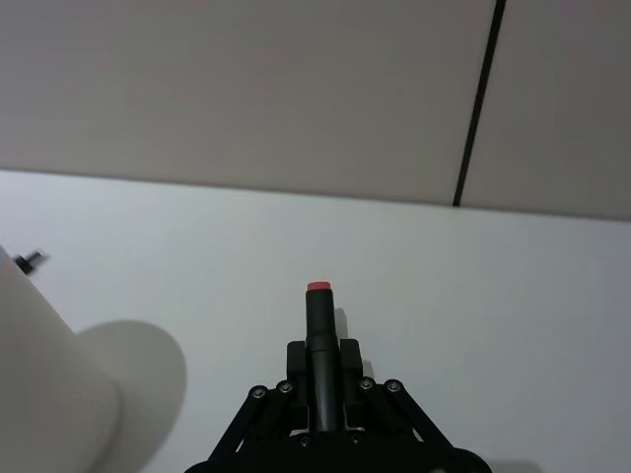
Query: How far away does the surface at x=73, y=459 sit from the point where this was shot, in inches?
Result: 6.8 in
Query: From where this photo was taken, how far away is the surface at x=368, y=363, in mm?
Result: 229 mm
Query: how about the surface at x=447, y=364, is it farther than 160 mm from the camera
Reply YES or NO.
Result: YES
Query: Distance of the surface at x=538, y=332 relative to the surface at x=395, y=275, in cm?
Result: 9.1 cm
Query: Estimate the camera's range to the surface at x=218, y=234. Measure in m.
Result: 0.304 m
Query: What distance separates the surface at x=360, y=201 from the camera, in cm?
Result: 29.9 cm
